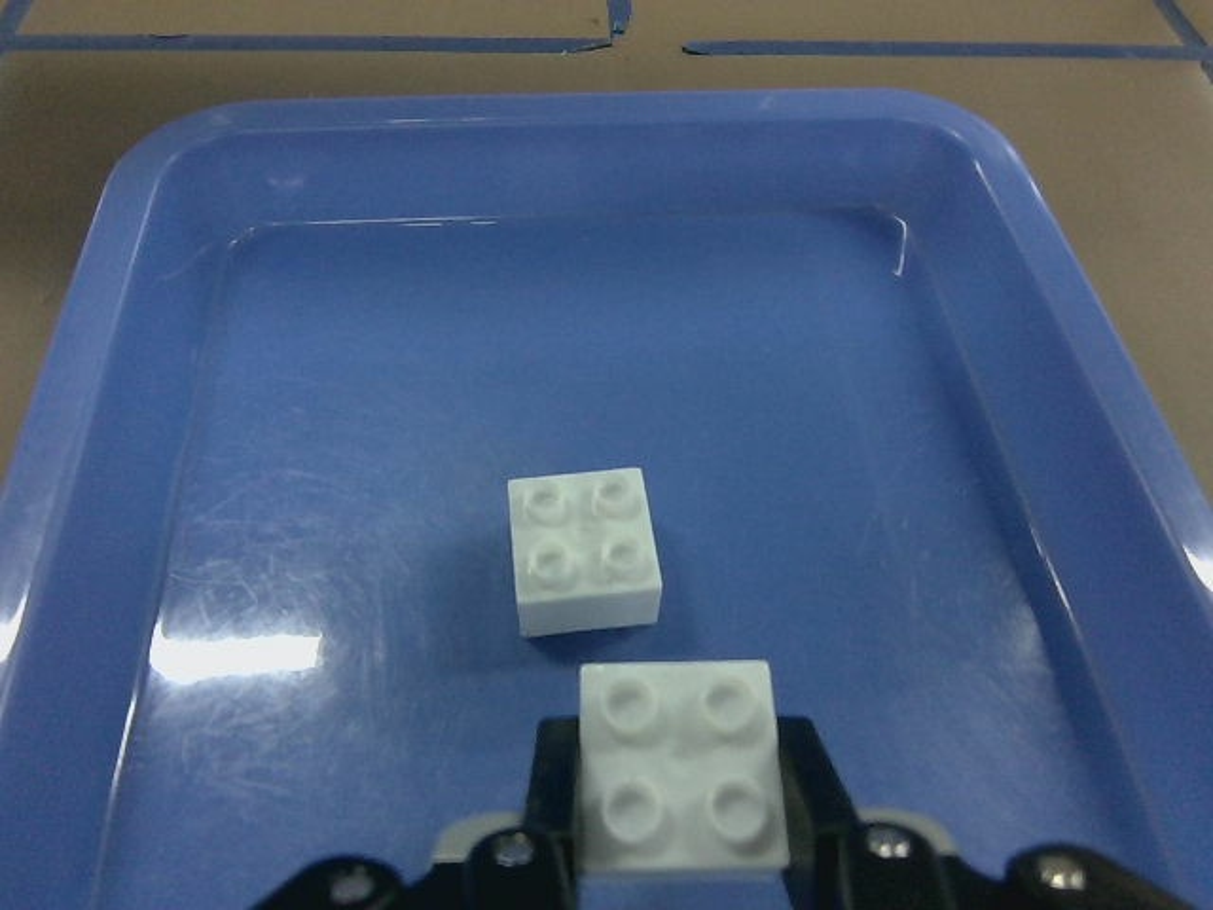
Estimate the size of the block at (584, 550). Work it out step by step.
Real span ≈ 3.5 cm
Edges: (577, 475), (592, 627)
Span in pixels = sqrt((592 - 577)^2 + (627 - 475)^2) = 153 px
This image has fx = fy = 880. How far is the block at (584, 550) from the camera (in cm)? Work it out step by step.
Depth = focal length * real span / span in pixels = 880 * 3.5 / 153 = 20.1 cm
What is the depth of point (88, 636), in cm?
18.6
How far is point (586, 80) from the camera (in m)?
0.333
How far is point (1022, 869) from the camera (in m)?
0.103
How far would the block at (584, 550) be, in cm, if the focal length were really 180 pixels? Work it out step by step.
Depth = focal length * real span / span in pixels = 180 * 3.5 / 153 = 4.1 cm
